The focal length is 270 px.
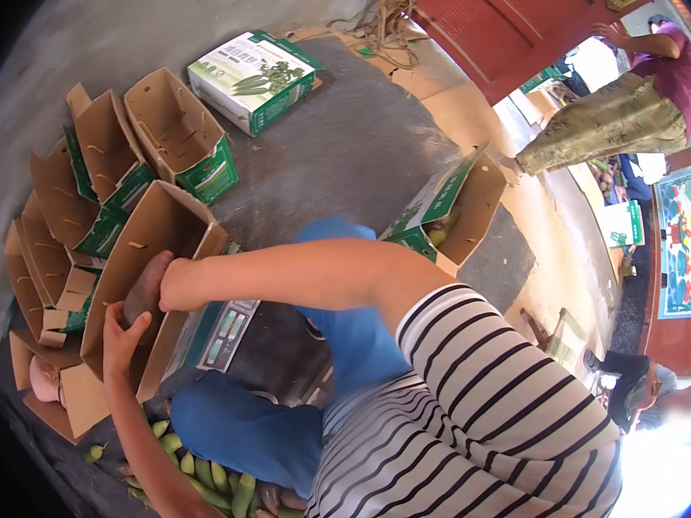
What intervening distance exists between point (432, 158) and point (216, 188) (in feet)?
2.468

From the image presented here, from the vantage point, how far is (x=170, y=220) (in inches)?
17.41

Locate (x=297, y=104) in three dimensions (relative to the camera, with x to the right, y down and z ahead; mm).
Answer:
(-175, -532, 800)

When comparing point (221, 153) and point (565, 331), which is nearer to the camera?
point (221, 153)

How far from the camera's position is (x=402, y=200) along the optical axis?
858mm

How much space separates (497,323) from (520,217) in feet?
3.637

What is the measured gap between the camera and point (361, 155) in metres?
0.825

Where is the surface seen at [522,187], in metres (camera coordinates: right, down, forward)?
(0.861, -0.347, 1.055)

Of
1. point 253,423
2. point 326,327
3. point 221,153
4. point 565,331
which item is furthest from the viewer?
point 565,331

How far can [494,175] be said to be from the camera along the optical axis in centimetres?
68.5

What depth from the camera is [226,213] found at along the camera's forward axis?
2.367ft

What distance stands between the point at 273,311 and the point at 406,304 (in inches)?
21.83

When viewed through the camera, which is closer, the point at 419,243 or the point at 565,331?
the point at 419,243

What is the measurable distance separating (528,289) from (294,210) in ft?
3.388

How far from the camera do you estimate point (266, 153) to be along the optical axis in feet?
2.508

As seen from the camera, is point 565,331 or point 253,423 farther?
point 565,331

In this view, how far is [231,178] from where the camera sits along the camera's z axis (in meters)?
0.691

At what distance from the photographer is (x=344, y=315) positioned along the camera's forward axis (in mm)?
341

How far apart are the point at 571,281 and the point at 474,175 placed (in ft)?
3.290

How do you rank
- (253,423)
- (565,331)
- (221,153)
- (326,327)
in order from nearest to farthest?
(253,423)
(326,327)
(221,153)
(565,331)

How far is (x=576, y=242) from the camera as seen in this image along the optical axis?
1.179 meters

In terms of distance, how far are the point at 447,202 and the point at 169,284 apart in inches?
20.47

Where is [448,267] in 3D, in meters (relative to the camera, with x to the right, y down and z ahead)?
(0.231, 0.019, 0.566)
